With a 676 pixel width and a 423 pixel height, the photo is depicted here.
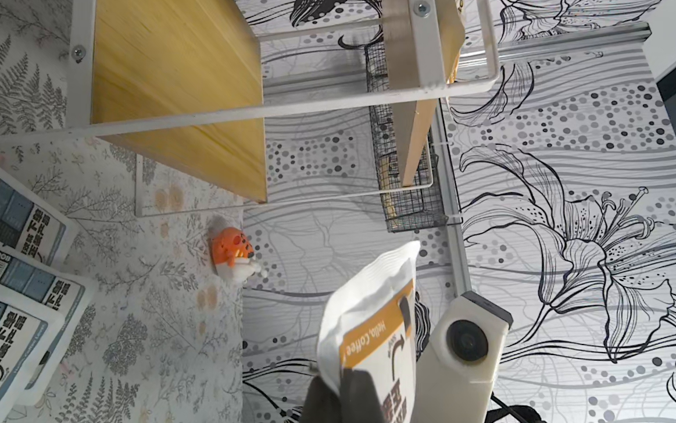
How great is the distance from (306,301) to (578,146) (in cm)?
67.0

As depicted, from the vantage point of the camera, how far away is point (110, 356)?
43.1 centimetres

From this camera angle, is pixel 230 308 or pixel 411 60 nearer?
pixel 411 60

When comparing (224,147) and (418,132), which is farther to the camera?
(224,147)

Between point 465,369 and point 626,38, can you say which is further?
point 626,38

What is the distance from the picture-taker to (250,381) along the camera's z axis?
0.856 meters

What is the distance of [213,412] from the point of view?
657 millimetres

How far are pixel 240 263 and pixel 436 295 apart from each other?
1.341ft

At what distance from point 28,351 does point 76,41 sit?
0.766ft

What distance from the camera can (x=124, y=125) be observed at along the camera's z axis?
0.187 m

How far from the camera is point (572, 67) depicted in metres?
0.888

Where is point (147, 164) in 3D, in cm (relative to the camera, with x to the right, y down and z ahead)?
(-25.1, -5.9, 51.5)

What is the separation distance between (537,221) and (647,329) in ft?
0.833

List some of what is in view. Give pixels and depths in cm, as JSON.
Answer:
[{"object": "orange-and-white toy", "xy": [231, 246], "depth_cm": 67.3}]

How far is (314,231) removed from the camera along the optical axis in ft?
2.940

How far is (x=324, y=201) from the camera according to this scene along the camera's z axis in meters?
0.906

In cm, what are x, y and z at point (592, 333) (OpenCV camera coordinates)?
(48.8, 21.3, 78.6)

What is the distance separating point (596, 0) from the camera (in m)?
0.784
